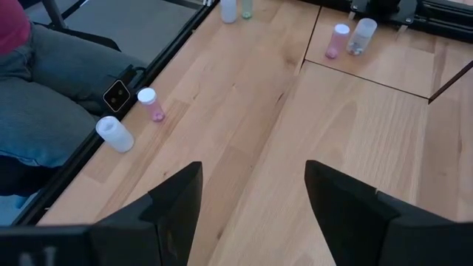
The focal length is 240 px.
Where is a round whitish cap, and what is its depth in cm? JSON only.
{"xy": [146, 94], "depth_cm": 35.8}
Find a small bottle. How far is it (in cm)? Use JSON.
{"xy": [365, 29], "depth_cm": 42.6}
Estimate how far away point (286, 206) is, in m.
0.29
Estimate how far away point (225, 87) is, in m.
0.44
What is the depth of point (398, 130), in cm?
33.8
